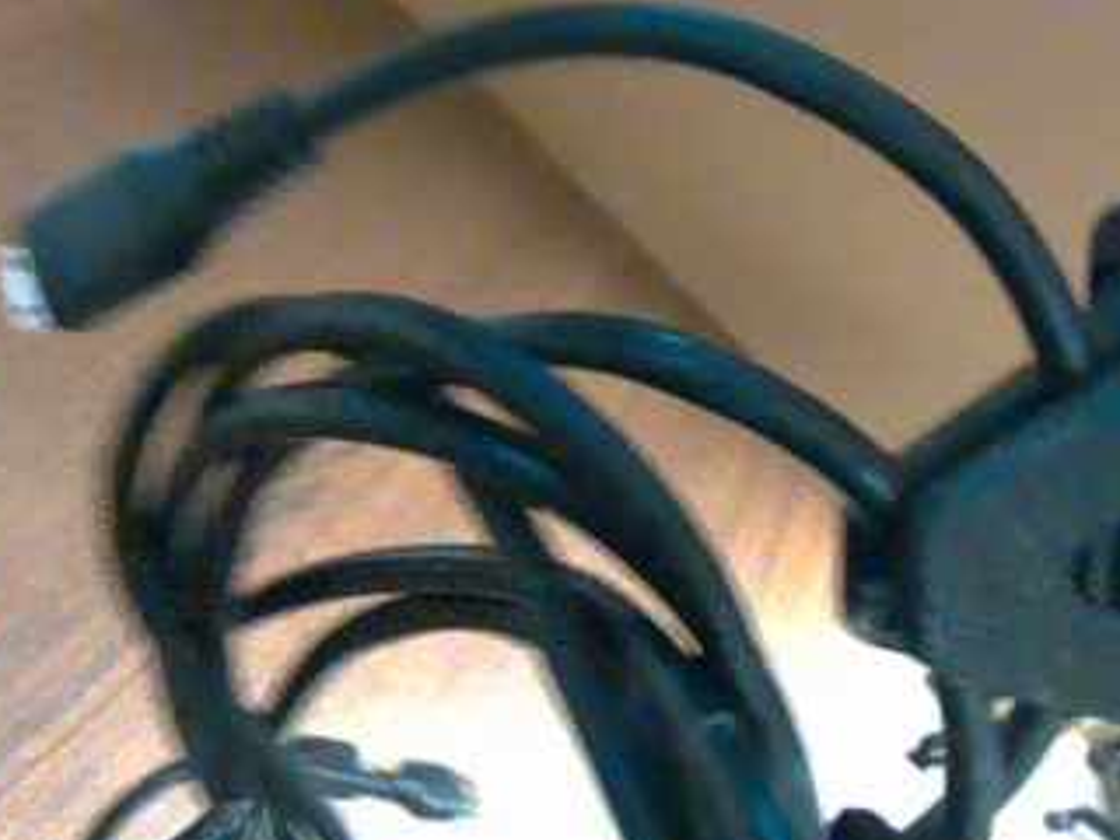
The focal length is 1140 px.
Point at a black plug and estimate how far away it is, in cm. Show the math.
Pixel: (120, 232)
Opposite edges: (123, 155), (183, 266)
Span in pixels = √((183 - 123)² + (266 - 155)²) = 126 px
Real span ≈ 1.2 cm
Depth = focal length · real span / span in pixels = 1140 · 1.2 / 126 = 10.9 cm
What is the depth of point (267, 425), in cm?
11.5
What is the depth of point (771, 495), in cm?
80.0
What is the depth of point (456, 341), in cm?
10.5
